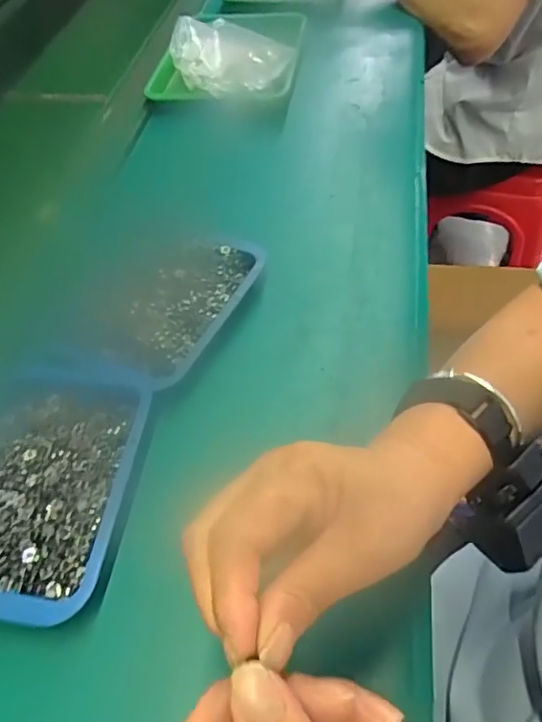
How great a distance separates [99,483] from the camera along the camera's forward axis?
1.116 ft

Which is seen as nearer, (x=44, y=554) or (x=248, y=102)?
(x=44, y=554)

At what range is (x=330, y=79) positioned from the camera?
632 mm

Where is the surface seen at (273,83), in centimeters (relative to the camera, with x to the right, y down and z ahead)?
(0.3, -31.0, 61.1)

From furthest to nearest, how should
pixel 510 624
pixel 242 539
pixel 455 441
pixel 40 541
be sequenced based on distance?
1. pixel 510 624
2. pixel 40 541
3. pixel 455 441
4. pixel 242 539

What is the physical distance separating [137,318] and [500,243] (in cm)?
148.1

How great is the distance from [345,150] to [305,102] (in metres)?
0.068

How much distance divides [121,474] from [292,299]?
19.0cm

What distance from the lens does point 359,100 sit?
0.625 m

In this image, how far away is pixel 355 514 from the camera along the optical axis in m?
0.218

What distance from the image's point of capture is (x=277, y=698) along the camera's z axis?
0.178 metres

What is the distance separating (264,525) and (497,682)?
0.291m

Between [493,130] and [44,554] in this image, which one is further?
[493,130]

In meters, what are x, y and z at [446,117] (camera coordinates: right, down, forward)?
(0.311, -0.434, 0.991)

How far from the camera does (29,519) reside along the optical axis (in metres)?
0.320

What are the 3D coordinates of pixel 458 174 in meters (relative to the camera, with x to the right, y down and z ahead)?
(0.341, -0.343, 1.025)

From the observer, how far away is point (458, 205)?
3.784 feet

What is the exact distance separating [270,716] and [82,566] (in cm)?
17.2

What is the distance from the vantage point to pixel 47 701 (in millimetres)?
357

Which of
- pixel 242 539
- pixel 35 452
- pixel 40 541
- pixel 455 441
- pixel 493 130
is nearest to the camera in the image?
pixel 242 539

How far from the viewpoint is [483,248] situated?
1.770 metres

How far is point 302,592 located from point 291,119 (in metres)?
0.534

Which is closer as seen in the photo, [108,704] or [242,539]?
[242,539]
